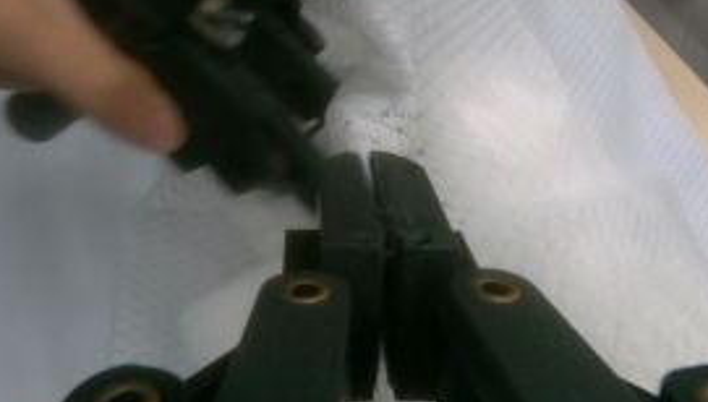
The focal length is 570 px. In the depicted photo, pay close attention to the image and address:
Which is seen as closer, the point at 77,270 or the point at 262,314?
the point at 262,314

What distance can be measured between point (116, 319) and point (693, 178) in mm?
348

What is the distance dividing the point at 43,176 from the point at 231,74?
15.6 centimetres

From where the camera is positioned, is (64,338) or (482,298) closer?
(482,298)

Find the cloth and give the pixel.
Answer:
(568, 108)

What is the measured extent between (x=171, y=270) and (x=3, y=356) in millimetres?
74

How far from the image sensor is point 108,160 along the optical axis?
279mm

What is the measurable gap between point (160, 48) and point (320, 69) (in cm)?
6.5

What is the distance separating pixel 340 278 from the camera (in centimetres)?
7.9

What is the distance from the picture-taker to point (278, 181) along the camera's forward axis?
18.7cm

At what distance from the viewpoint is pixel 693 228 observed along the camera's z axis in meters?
0.35

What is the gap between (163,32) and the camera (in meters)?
0.15

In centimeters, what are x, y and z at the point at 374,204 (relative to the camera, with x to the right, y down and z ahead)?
(0.3, 0.0, 9.1)

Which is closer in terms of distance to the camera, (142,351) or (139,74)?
(139,74)

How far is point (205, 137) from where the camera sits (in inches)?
6.77

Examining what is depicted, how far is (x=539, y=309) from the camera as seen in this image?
68mm

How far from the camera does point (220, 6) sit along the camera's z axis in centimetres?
15.9

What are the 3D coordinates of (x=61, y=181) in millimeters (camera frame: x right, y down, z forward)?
(-143, -9, 267)
